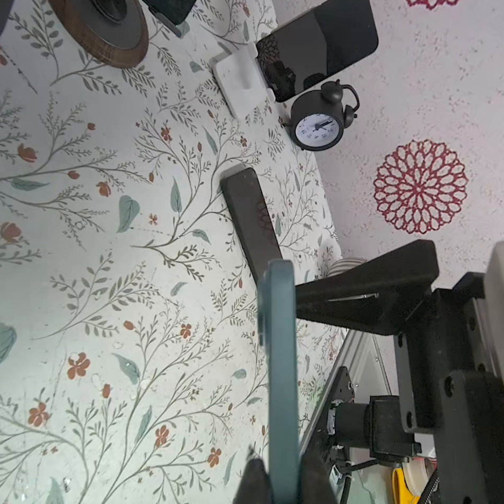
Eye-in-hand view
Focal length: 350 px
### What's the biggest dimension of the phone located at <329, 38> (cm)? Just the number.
14.7

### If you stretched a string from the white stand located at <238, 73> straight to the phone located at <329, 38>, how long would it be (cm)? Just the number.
12.3

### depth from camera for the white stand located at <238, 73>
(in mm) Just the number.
464

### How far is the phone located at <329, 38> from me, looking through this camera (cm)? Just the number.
43.7

